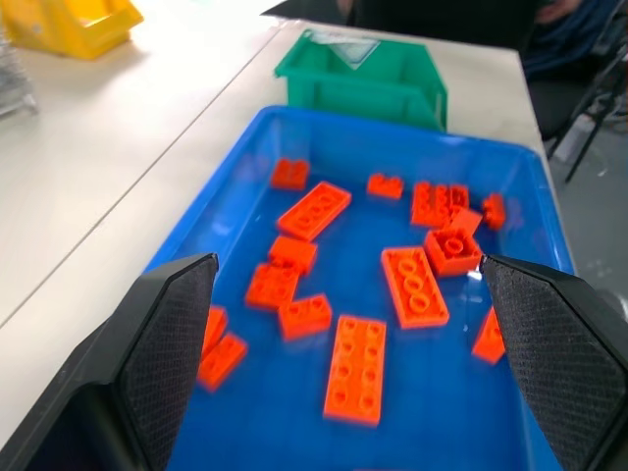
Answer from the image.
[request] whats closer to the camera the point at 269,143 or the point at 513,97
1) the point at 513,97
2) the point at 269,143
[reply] 2
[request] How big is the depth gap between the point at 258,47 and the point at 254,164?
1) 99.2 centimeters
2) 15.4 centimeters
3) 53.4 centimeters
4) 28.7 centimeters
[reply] 4
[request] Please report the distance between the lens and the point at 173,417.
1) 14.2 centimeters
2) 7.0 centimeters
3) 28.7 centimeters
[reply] 2
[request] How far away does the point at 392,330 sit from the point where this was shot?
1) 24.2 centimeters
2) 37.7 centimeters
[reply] 1
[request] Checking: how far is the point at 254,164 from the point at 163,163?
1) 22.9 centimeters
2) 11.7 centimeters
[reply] 2
